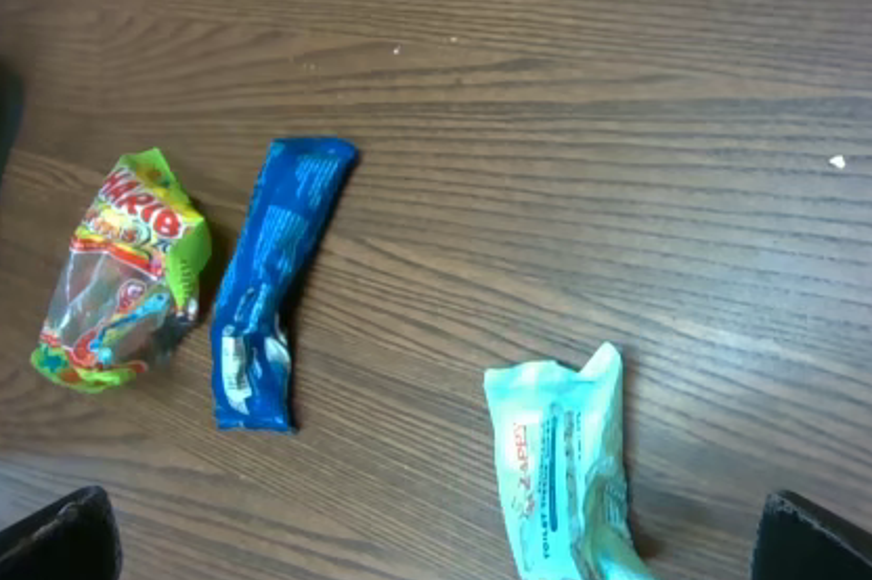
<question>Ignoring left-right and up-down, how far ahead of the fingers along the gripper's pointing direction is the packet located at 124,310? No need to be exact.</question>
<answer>12 inches</answer>
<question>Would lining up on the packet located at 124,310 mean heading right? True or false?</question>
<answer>False</answer>
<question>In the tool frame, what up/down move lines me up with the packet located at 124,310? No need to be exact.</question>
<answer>Down: 5 inches</answer>
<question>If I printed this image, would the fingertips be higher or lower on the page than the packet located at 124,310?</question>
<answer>Lower</answer>
